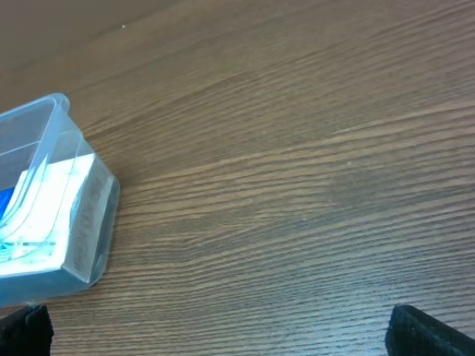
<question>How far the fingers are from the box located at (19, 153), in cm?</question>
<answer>approx 29.6 cm</answer>
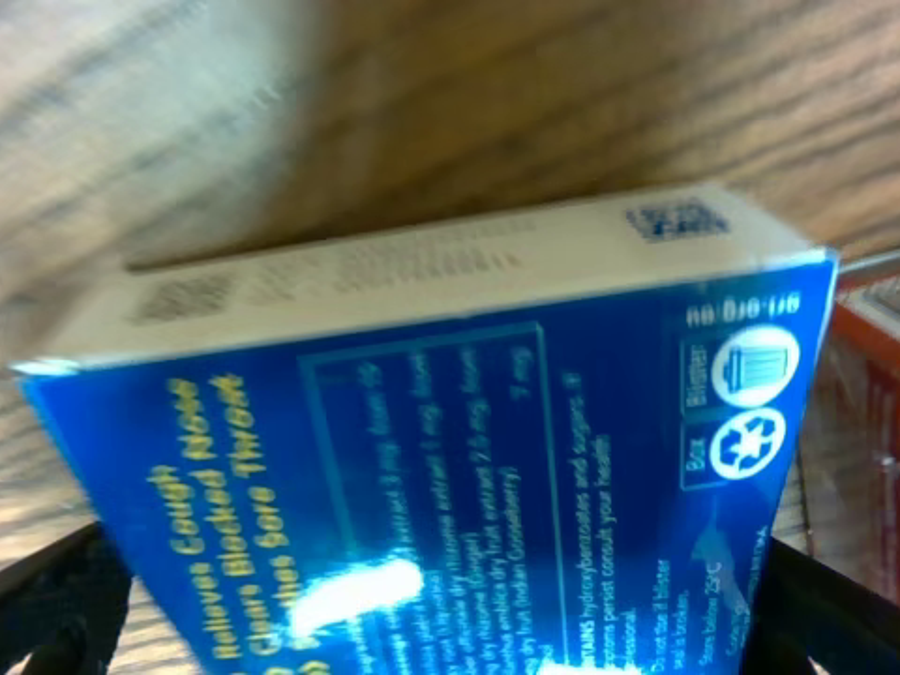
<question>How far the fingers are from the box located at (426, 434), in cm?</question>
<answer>approx 4.1 cm</answer>
